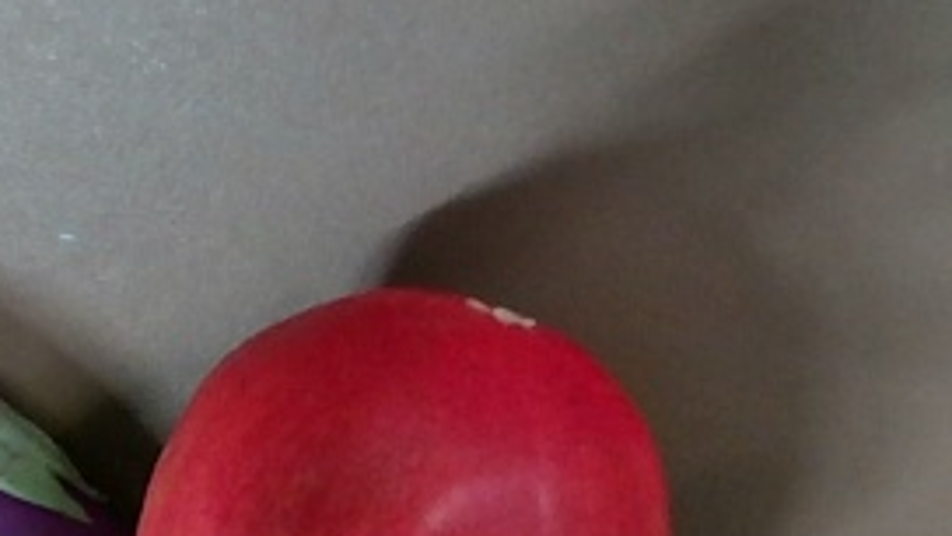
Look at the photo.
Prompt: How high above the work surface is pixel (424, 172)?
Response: 0.0 cm

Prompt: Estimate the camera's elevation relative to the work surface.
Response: 19.5 cm

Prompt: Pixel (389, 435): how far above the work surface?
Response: 5.7 cm

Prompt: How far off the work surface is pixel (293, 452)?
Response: 6.0 cm

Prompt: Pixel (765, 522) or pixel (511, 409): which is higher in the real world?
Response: Pixel (511, 409)

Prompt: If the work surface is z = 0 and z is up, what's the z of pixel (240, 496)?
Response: 6.3 cm

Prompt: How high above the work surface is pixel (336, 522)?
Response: 6.5 cm

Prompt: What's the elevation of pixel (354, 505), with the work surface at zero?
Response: 6.4 cm

